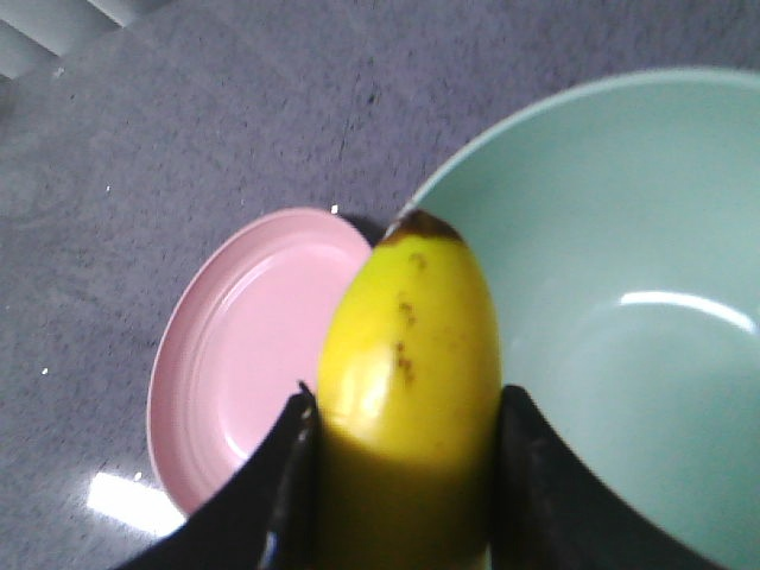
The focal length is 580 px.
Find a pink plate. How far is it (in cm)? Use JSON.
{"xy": [249, 323], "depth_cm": 41.3}
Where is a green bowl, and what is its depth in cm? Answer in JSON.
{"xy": [606, 207], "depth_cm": 25.1}
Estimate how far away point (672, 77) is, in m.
0.193
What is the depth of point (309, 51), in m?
0.514
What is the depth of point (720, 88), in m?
0.185
